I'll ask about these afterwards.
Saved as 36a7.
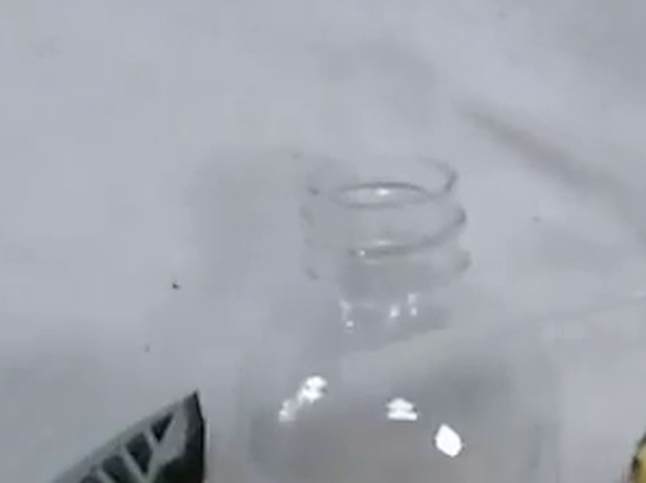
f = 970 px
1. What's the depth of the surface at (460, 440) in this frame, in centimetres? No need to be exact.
14 centimeters
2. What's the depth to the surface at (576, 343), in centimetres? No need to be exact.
14 centimeters
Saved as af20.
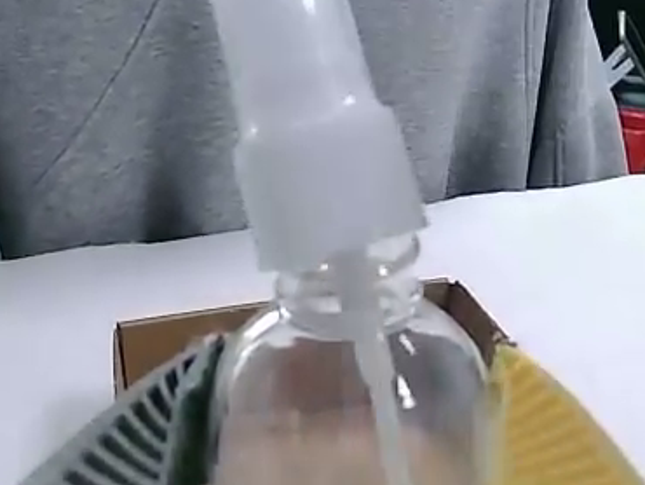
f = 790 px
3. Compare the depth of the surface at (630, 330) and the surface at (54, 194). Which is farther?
The surface at (54, 194)
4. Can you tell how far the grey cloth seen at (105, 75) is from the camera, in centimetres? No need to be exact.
50 centimeters
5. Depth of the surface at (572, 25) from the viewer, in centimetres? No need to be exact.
57 centimeters
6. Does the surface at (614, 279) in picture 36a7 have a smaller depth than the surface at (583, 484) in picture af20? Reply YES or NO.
NO
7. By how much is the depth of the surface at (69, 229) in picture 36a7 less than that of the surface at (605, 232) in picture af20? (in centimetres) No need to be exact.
38 centimeters
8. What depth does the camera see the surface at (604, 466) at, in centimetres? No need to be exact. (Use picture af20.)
9 centimeters
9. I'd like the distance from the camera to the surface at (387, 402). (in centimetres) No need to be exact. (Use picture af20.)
11 centimeters
